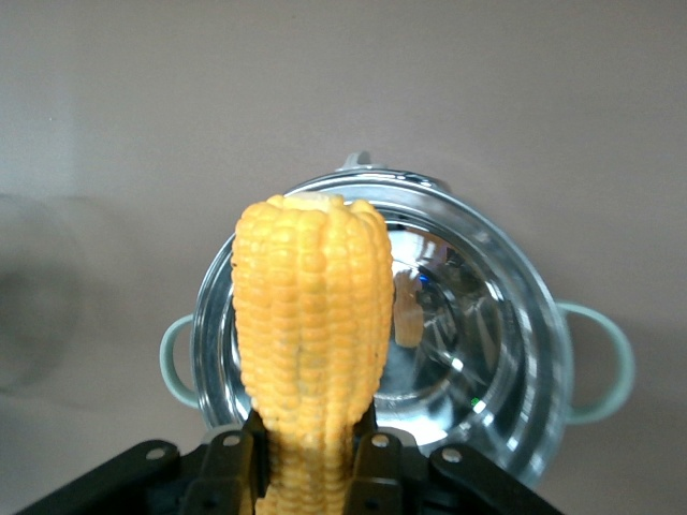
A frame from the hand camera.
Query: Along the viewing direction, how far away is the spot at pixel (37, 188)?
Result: 19.0 inches
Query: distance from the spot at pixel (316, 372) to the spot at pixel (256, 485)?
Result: 1.6 inches
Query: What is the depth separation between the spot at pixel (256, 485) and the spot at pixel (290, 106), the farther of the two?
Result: 10.9 inches
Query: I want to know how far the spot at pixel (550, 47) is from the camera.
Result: 13.3 inches
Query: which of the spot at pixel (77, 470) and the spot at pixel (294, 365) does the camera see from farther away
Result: The spot at pixel (77, 470)
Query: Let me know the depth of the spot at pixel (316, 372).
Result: 4.6 inches
